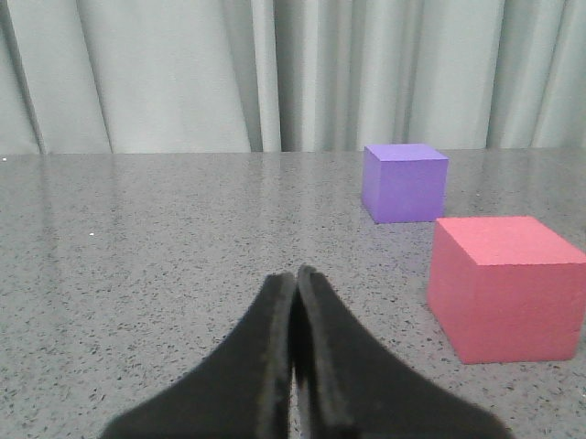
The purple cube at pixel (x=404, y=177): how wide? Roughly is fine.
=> 8cm
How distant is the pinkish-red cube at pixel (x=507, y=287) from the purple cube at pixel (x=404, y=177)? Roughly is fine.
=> 18cm
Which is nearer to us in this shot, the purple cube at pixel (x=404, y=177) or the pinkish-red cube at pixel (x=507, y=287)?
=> the pinkish-red cube
